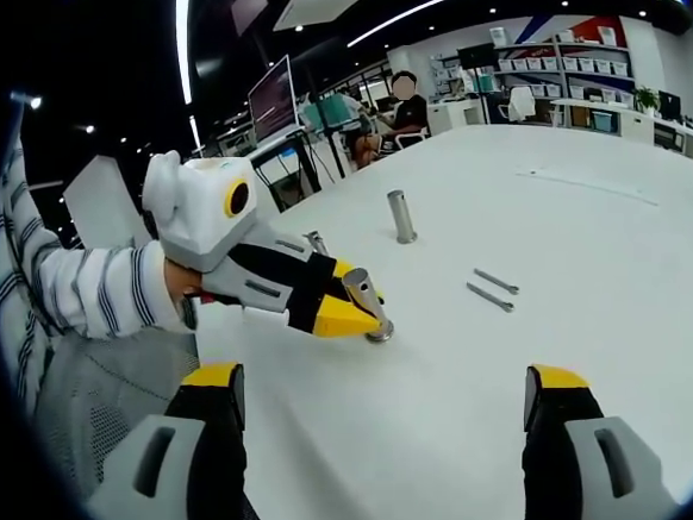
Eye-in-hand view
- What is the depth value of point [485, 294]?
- ~19.2 cm
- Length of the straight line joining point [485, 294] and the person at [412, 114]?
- ~234.4 cm
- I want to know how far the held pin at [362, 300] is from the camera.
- ~17.2 cm
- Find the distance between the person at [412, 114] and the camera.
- ~201.8 cm
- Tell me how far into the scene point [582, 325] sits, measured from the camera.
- ~12.3 cm
